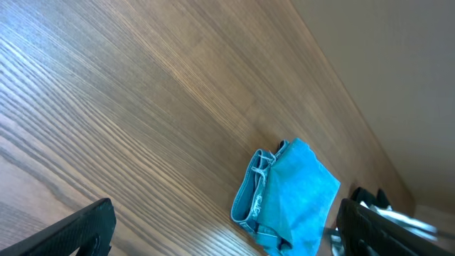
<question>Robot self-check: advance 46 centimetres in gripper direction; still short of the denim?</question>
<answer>no</answer>
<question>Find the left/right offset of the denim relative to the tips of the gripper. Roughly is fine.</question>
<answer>13 centimetres to the right</answer>
